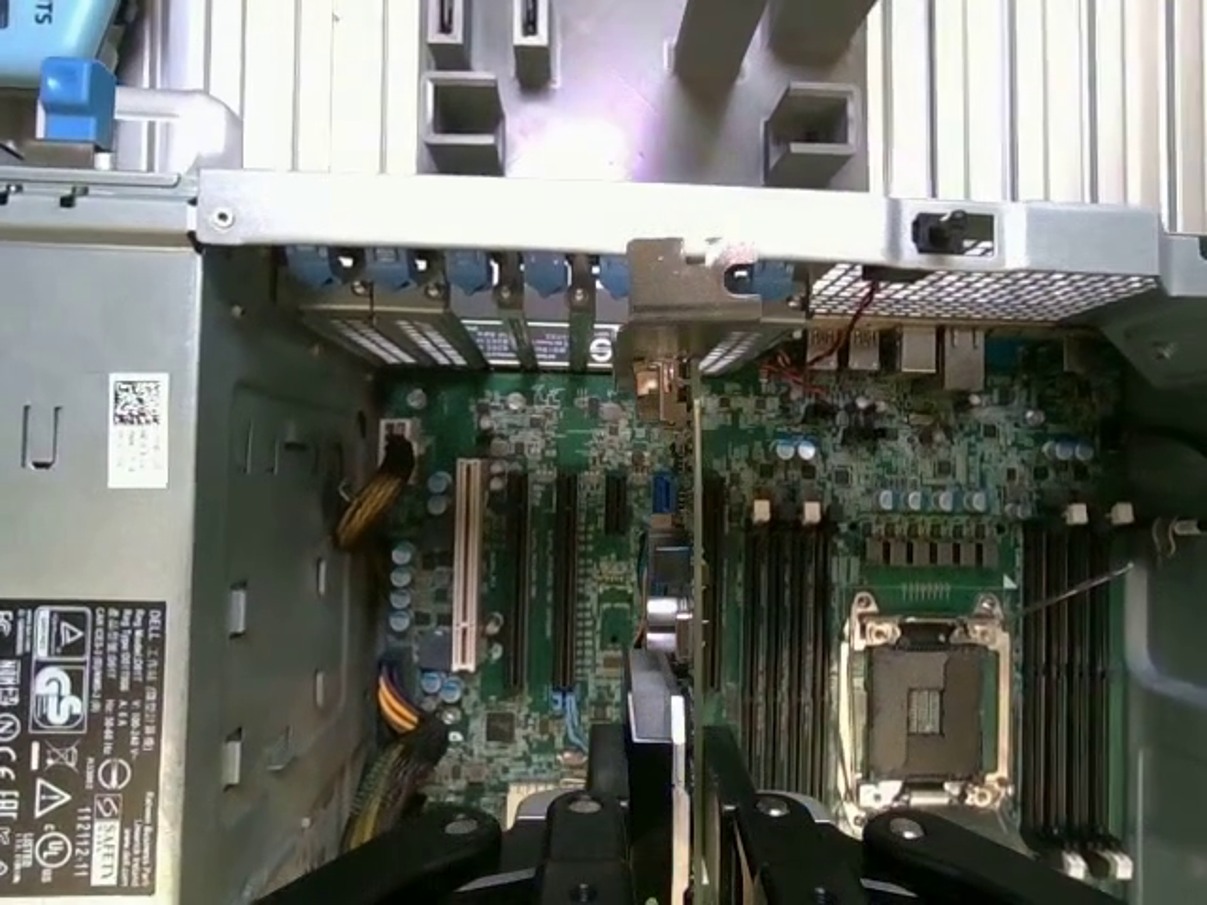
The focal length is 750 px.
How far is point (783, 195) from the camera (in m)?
0.169
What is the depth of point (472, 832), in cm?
8.8
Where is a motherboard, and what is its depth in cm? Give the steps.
Position in the image: (894, 517)
Edge pixels: (389, 596), (1113, 596)
Apparent size = 1113 - 389 = 724 px
Actual size ≈ 31.3 cm
Distance = focal length × actual size / apparent size = 750 × 31.3 / 724 = 32.4 cm
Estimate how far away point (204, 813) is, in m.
0.174
